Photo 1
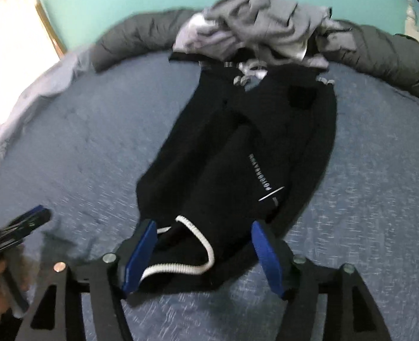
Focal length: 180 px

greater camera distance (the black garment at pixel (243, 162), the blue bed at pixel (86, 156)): The blue bed
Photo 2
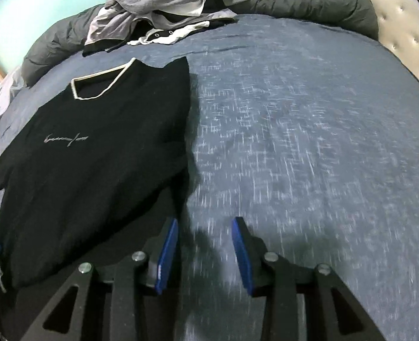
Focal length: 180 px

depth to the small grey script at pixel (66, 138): 22 cm
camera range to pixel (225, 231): 15 cm
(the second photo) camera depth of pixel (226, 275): 13 cm
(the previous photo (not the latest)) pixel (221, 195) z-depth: 21 cm
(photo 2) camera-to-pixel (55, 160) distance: 20 cm
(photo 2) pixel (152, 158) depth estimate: 17 cm
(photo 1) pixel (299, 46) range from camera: 38 cm
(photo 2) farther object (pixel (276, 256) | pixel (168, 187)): Pixel (168, 187)
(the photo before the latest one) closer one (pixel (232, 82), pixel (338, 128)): Pixel (338, 128)
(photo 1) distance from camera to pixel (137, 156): 33 cm
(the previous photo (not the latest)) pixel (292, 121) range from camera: 26 cm
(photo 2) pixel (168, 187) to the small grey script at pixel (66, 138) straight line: 20 cm
